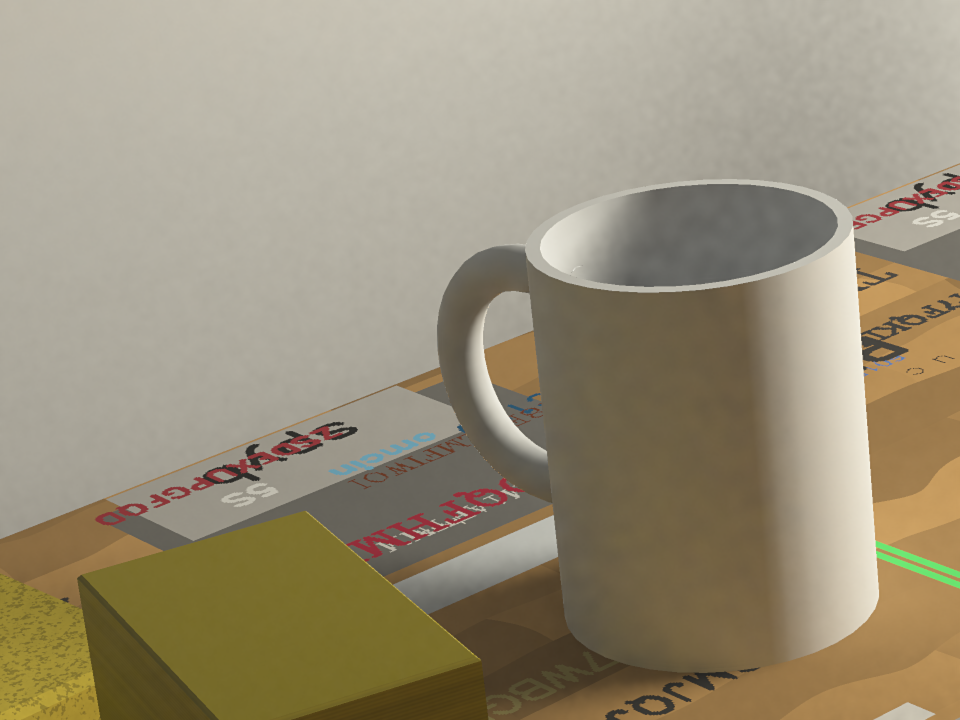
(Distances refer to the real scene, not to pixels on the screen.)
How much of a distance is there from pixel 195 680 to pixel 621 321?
14.5 centimetres

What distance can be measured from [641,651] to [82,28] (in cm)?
37.0

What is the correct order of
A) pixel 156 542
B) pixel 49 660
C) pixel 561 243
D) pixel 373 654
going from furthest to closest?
pixel 156 542, pixel 561 243, pixel 49 660, pixel 373 654

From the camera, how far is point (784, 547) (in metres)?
0.660

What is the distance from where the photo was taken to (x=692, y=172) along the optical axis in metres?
1.139

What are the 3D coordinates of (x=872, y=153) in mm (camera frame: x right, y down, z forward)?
(140, -74, 1192)

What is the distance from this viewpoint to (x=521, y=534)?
74.0cm

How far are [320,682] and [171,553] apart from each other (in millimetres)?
62

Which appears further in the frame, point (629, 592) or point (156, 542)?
point (156, 542)

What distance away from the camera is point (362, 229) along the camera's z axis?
105.5 centimetres

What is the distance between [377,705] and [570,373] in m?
0.147

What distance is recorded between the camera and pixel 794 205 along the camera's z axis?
2.253 ft

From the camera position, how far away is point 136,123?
99.3cm

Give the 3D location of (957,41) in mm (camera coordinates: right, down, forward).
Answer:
(172, -115, 1206)

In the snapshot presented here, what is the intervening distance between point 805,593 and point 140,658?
16.6cm

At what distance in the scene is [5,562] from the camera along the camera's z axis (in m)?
0.756

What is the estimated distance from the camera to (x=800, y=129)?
3.827ft

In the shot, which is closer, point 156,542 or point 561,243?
point 561,243

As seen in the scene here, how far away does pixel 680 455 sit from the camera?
0.651m

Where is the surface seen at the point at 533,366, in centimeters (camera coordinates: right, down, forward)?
(1.3, 0.2, 83.3)

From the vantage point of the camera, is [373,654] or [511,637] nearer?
[373,654]

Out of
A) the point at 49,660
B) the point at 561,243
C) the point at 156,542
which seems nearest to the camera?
the point at 49,660
